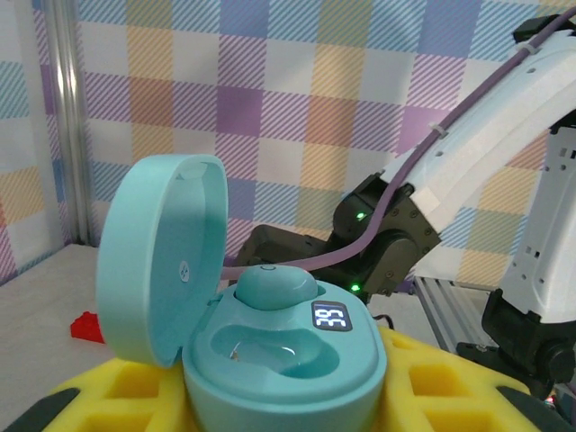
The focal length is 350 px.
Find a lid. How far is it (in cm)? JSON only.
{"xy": [160, 254], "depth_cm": 6.4}
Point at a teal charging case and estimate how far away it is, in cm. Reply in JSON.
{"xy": [281, 353], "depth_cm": 6.9}
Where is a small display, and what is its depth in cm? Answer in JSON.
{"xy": [330, 315], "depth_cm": 7.8}
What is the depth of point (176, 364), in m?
0.065
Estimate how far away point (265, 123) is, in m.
0.682
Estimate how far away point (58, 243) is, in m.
0.737
